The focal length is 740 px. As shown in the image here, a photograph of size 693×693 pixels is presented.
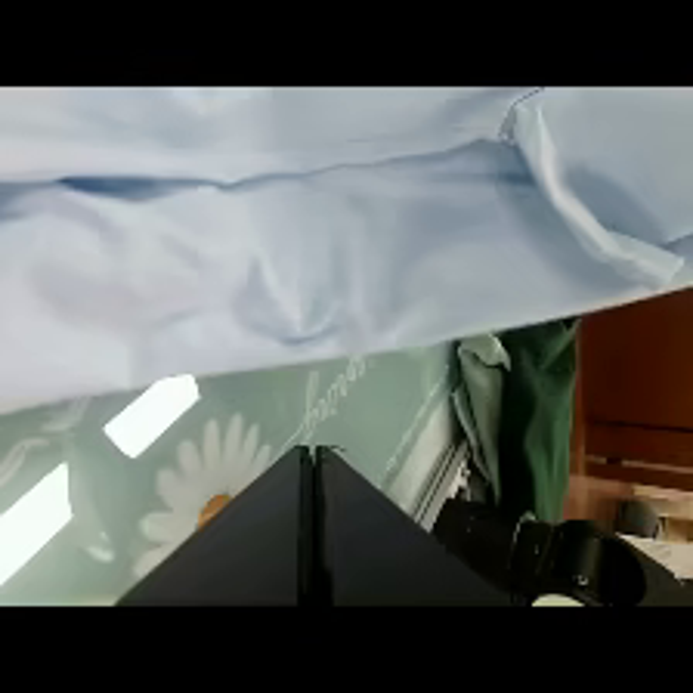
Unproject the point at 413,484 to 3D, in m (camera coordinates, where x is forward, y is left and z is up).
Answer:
(0.623, -0.075, -0.105)

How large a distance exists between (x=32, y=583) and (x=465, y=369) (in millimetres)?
480

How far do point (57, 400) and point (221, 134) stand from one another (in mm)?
147

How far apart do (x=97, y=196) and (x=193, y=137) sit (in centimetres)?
6.2

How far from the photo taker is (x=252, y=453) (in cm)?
41.2

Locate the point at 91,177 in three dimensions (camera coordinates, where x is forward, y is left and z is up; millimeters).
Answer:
(292, 91, 71)

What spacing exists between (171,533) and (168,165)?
6.76 inches

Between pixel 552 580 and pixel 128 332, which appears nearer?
pixel 128 332

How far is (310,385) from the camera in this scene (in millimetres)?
463

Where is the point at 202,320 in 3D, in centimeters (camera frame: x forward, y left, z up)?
(35.5, 5.7, 1.8)

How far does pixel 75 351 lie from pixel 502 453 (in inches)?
20.19

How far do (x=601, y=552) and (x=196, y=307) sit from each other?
1.211ft

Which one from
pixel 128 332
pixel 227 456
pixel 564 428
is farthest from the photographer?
pixel 564 428

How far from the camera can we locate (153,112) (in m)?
0.32

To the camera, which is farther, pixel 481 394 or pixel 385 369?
pixel 481 394

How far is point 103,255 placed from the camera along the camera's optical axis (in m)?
0.30

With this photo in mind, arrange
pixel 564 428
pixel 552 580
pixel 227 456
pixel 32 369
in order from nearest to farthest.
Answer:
pixel 32 369 < pixel 227 456 < pixel 552 580 < pixel 564 428

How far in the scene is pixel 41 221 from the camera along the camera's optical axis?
0.904 ft

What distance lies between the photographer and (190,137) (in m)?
0.34

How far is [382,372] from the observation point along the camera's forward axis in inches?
21.83

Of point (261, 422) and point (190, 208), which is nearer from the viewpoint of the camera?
point (190, 208)

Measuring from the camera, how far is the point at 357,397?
522 mm

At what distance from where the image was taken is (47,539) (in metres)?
0.29
